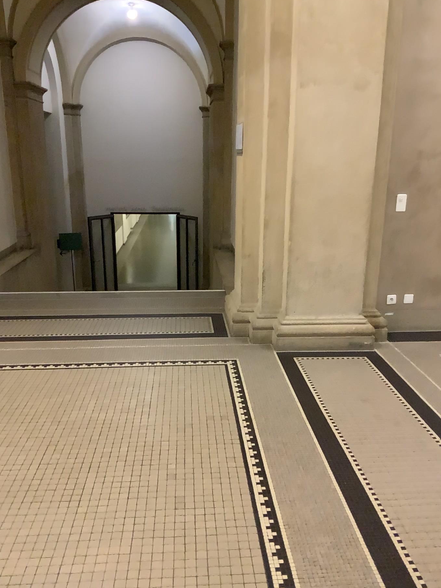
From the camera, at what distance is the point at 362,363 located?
4.01 meters

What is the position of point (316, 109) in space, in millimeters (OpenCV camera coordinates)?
(714, -1374, 3871)

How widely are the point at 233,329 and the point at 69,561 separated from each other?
9.48 ft

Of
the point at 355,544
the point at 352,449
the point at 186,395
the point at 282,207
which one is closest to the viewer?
the point at 355,544

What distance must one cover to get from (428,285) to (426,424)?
191cm

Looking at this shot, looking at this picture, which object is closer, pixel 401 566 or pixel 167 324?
pixel 401 566

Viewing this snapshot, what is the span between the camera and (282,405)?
3.36 m

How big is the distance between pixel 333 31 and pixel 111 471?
3299 millimetres

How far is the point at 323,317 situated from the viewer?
14.2ft

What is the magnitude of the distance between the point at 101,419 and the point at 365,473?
5.08 ft

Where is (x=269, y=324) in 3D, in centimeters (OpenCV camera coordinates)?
(42, 26, 440)

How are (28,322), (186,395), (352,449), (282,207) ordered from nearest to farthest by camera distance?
(352,449) < (186,395) < (282,207) < (28,322)

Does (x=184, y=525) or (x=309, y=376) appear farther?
(x=309, y=376)

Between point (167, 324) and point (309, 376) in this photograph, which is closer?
point (309, 376)

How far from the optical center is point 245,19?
423cm

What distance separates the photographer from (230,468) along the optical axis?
268cm

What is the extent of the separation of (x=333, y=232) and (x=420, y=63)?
1.54m

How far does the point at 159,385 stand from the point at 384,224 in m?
2.33

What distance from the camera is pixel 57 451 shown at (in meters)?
2.80

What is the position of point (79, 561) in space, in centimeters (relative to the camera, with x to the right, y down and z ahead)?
(-56, 106, 206)

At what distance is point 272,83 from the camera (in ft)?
13.4

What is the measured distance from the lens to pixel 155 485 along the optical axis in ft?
8.31

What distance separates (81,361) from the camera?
159 inches
